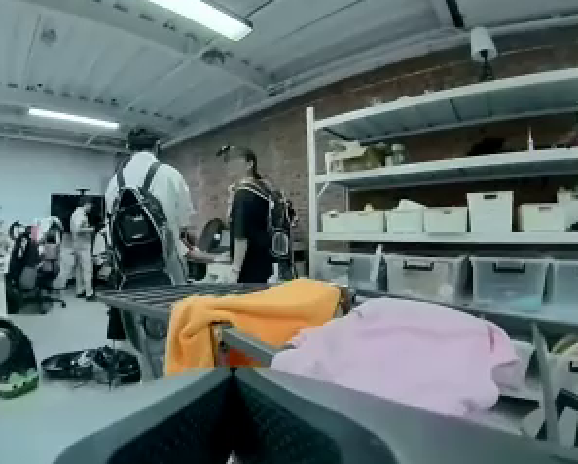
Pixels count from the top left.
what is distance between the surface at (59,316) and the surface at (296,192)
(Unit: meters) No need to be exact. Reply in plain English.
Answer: A straight line from the surface at (59,316) to the surface at (296,192) would be 3.1 metres long.
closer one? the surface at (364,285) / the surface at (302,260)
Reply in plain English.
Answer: Of the surface at (364,285) and the surface at (302,260), the camera is closer to the surface at (364,285).
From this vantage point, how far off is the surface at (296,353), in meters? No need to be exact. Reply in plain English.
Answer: The surface at (296,353) is at a depth of 0.3 metres.
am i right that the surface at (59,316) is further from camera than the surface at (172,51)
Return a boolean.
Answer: True
